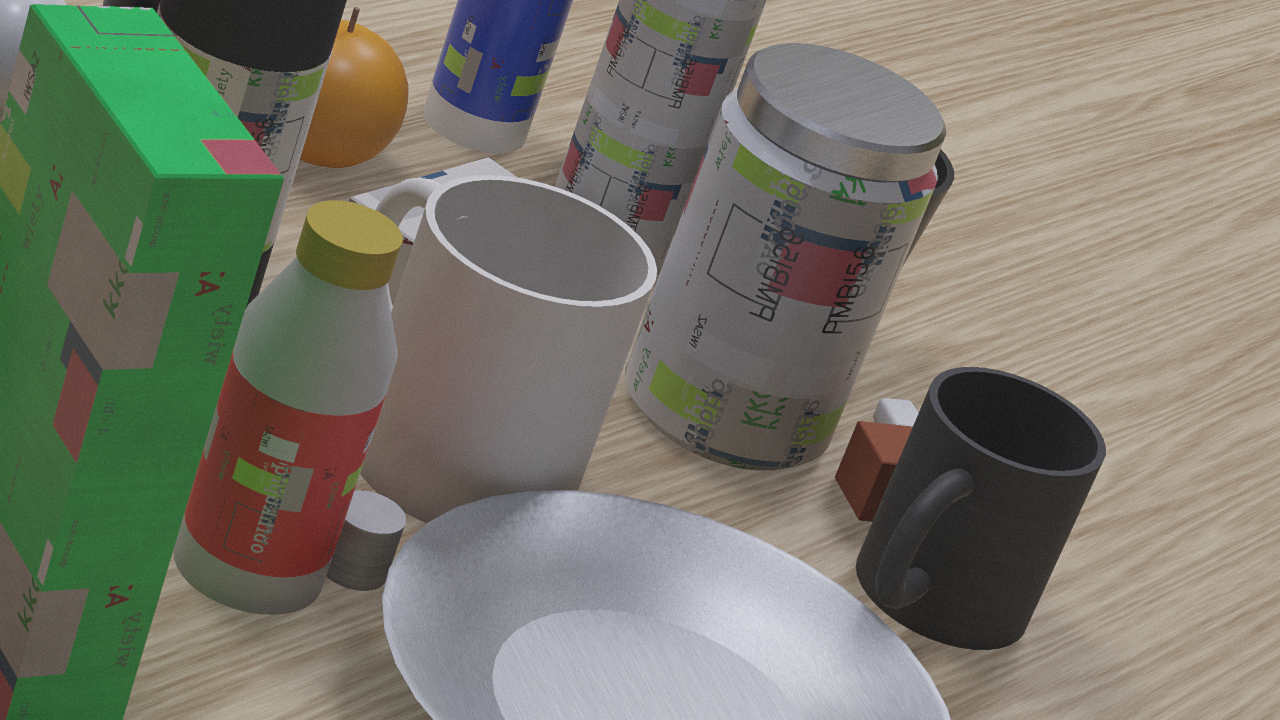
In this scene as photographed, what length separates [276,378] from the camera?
1007 millimetres

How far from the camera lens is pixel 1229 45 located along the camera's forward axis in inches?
68.45

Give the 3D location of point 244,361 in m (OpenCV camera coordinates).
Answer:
(-0.121, 0.000, 1.015)

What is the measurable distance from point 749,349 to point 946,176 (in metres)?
0.14

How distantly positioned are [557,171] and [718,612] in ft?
1.02

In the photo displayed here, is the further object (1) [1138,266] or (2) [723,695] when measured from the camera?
(1) [1138,266]

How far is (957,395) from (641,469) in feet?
0.38

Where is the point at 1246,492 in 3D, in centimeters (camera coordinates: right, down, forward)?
(24.1, 5.3, 132.5)

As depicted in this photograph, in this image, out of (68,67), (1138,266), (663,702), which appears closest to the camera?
(68,67)

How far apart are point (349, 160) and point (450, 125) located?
0.257ft

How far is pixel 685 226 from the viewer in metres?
1.20

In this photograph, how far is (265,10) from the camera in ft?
3.59

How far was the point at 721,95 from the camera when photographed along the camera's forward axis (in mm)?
1273

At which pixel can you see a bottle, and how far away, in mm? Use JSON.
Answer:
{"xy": [295, 418], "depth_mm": 1011}

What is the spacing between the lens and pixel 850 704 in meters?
1.09

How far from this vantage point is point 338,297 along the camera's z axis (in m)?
1.00

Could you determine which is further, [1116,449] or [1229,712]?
[1116,449]

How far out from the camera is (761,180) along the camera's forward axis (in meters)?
1.16
